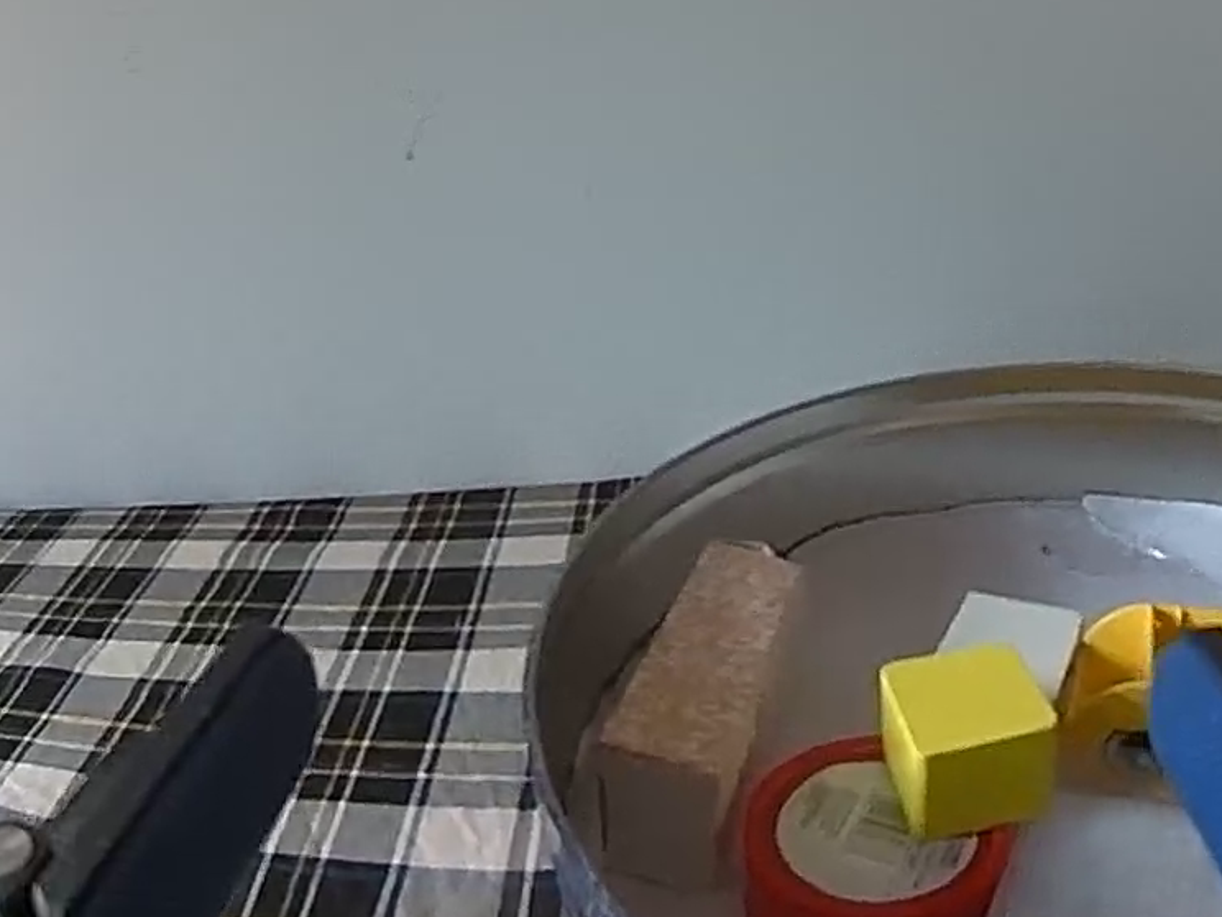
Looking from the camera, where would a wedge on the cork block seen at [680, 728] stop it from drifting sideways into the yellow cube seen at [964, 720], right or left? right
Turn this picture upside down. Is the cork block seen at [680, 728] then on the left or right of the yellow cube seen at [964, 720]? right
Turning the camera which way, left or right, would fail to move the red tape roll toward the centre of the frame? left
